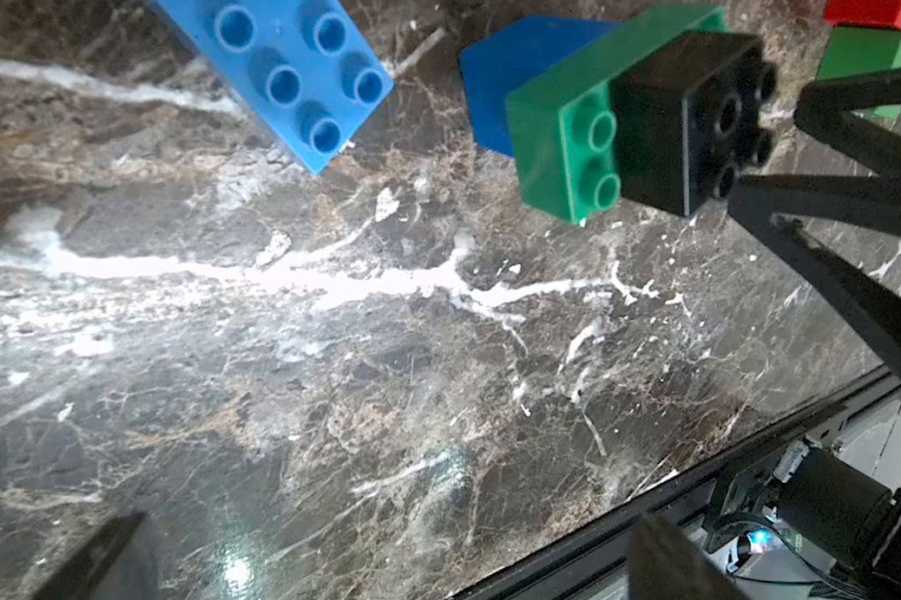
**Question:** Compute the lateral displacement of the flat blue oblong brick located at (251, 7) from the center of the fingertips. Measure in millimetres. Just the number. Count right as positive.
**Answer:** -30

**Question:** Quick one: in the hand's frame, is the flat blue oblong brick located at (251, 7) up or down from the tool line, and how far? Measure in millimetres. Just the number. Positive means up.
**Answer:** 69

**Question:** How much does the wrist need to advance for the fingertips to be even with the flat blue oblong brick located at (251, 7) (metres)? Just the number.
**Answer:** 0.072

